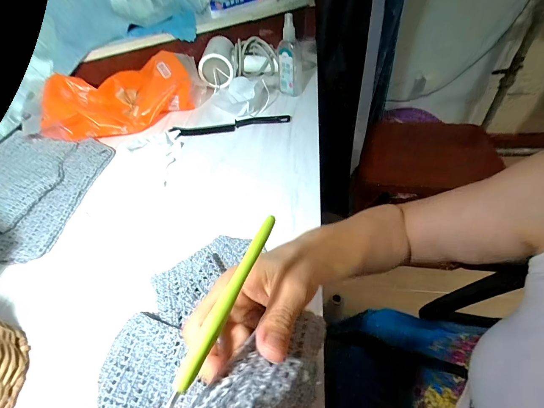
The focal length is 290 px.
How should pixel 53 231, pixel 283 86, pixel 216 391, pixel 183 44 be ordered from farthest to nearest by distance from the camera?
pixel 183 44 → pixel 283 86 → pixel 53 231 → pixel 216 391

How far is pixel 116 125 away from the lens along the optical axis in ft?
1.760

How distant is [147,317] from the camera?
280 mm

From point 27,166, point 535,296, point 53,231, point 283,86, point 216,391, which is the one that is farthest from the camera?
point 283,86

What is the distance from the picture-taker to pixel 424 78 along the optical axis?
136.8cm

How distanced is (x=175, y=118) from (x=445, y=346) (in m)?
0.618

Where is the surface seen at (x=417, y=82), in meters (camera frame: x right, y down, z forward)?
(0.674, -0.563, 1.336)

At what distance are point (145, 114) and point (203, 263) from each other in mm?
378

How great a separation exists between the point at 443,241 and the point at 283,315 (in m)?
0.220

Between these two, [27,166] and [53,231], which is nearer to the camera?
[53,231]

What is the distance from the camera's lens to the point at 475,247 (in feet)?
0.889

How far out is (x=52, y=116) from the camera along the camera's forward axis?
1.700 ft

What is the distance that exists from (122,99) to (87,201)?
0.288 m

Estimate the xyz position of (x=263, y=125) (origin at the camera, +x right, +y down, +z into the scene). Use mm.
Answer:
(-15, -148, 547)

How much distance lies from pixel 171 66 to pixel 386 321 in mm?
656

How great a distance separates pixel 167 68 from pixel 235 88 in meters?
0.141

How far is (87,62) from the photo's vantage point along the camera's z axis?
62.0 centimetres

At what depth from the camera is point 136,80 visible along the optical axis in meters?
0.621

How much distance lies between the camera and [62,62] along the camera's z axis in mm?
583

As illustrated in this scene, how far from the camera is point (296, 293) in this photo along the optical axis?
0.180 metres

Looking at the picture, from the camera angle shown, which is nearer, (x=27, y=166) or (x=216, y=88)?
(x=27, y=166)

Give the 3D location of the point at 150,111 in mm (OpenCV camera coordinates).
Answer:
(-235, -179, 559)

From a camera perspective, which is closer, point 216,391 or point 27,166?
point 216,391
